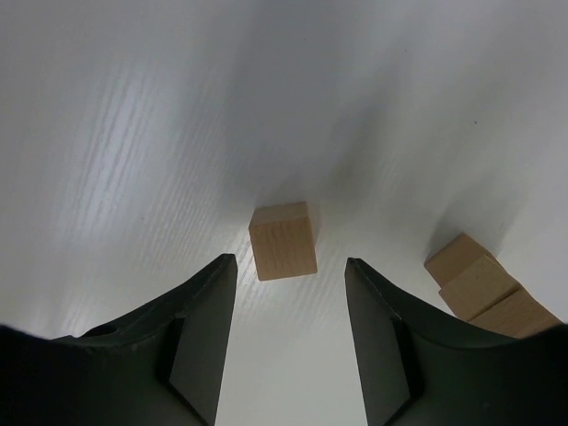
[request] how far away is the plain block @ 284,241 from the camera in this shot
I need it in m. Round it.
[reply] 0.17 m
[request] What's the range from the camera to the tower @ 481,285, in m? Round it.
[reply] 0.16 m
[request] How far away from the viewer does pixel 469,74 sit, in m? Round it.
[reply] 0.18 m
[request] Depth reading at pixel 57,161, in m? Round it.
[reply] 0.19 m
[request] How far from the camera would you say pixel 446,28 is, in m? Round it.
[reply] 0.17 m
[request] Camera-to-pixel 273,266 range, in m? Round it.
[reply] 0.18 m
